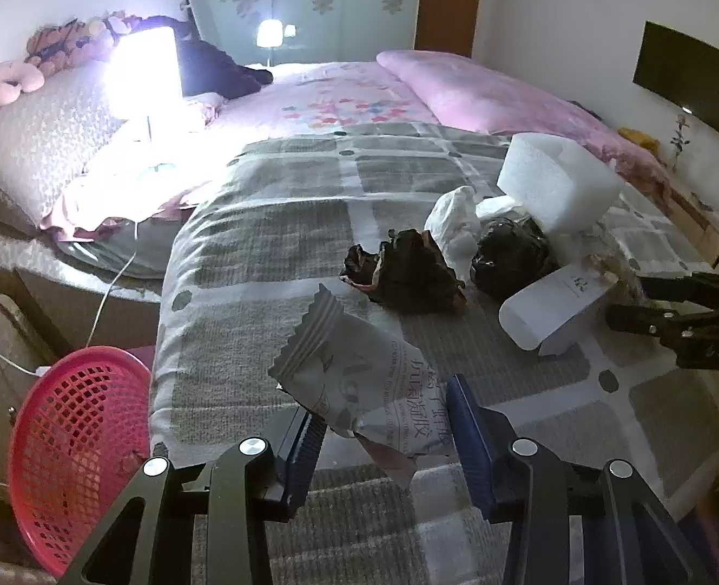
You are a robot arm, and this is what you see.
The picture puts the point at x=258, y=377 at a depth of 158 mm.
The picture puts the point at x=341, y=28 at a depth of 2618 mm.
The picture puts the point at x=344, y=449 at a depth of 136 mm.
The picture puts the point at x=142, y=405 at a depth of 263 mm.
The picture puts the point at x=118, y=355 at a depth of 225 mm.
